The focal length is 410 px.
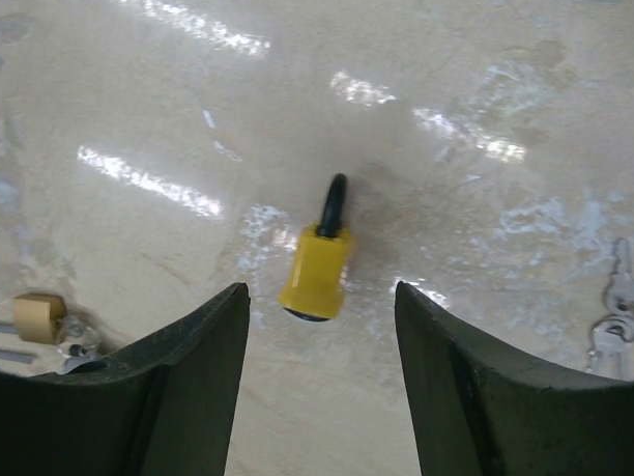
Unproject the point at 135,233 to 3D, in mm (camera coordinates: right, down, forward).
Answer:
(-105, -2, 236)

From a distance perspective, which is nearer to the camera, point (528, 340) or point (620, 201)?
point (620, 201)

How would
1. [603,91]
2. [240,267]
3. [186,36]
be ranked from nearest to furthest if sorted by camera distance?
1. [603,91]
2. [186,36]
3. [240,267]

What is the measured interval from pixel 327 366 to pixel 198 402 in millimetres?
159

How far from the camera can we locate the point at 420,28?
187 millimetres

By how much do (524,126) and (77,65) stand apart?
230 mm

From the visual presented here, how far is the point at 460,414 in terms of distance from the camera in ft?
0.251

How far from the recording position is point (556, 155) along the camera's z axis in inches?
7.55

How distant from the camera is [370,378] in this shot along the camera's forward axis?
23.8 cm

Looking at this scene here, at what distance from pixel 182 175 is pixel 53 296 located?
0.397ft

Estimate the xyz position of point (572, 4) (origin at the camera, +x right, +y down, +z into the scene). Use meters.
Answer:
(0.112, -0.102, 0.175)

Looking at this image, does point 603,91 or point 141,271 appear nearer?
point 603,91

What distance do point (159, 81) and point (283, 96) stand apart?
0.217ft

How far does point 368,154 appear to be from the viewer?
0.673ft

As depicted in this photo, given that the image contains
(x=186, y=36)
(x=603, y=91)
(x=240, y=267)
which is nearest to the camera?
(x=603, y=91)

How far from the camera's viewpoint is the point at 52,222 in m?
0.243

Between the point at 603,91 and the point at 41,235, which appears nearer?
the point at 603,91

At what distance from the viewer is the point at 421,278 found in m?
0.218

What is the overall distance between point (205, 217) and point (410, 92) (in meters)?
0.126

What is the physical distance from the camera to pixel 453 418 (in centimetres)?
8.0

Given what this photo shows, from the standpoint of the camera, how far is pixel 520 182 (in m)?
0.198

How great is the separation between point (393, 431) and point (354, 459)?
33mm

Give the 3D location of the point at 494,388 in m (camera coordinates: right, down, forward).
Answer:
(0.027, 0.023, 0.061)
